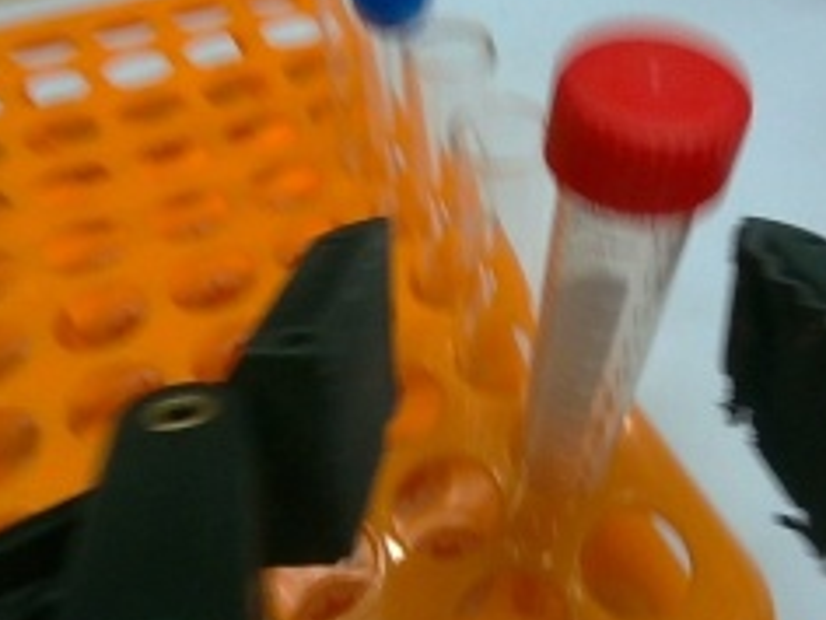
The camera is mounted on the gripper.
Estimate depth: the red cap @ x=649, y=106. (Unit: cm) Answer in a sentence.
Along the camera's viewing axis, the red cap @ x=649, y=106 is 7.6 cm out.

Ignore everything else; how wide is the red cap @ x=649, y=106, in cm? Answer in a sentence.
The red cap @ x=649, y=106 is approximately 1.9 cm in width.

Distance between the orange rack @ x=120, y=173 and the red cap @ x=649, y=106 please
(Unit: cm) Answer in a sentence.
The estimated distance from the red cap @ x=649, y=106 to the orange rack @ x=120, y=173 is 15.2 cm.

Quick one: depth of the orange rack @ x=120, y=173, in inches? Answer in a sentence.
The range from the camera to the orange rack @ x=120, y=173 is 7.3 in.

